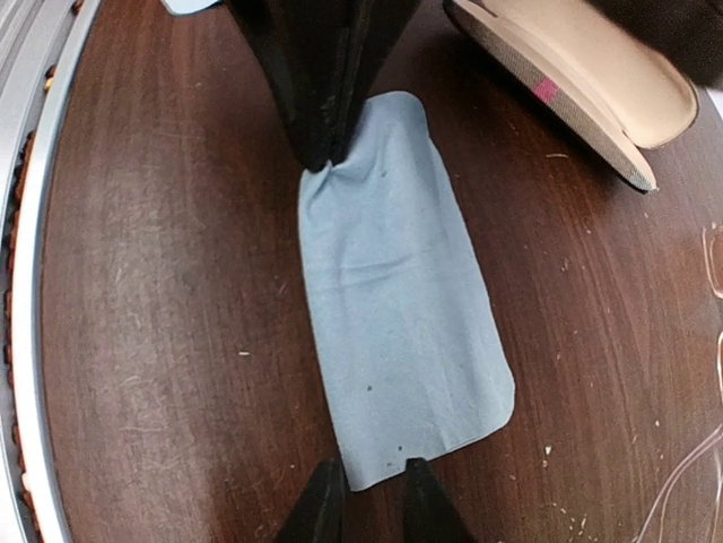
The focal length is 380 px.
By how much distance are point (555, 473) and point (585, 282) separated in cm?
9.2

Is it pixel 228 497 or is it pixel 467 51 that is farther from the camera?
pixel 467 51

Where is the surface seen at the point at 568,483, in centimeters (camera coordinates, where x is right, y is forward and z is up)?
(9.0, 13.6, -9.5)

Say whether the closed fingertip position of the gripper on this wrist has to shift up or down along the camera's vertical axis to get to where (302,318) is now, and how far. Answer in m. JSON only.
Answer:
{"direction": "up", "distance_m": 0.038}

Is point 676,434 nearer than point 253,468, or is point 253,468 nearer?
point 253,468

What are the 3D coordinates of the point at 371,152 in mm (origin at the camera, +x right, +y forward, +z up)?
(2, 145, 46)

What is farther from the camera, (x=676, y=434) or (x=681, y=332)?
(x=681, y=332)

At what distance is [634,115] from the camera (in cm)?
19.2

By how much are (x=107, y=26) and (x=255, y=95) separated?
0.098 metres

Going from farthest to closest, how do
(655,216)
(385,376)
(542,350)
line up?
(655,216) → (542,350) → (385,376)

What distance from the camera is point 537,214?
170mm

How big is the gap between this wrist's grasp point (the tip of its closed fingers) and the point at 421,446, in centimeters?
3.7

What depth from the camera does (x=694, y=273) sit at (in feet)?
0.683

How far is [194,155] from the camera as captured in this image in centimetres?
13.1

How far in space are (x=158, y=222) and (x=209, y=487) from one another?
0.091m

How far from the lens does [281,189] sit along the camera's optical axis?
0.137m

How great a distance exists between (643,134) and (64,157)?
1.025ft

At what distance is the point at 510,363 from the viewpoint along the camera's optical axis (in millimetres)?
143

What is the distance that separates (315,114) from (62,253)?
101mm

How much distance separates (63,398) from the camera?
9.4 centimetres

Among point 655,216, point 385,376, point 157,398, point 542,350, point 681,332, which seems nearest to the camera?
point 157,398

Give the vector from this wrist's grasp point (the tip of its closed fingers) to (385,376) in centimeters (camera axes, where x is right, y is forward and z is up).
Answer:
(0.5, 3.6, 1.8)

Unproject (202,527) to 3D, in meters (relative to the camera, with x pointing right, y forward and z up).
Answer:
(-0.053, 0.096, -0.083)

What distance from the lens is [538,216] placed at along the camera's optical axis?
17.0 centimetres

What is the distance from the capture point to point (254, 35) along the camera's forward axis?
10.1cm

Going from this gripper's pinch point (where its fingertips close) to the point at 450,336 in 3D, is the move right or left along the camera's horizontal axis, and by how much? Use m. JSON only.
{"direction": "right", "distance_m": 0.029}

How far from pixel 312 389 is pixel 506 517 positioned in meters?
0.095
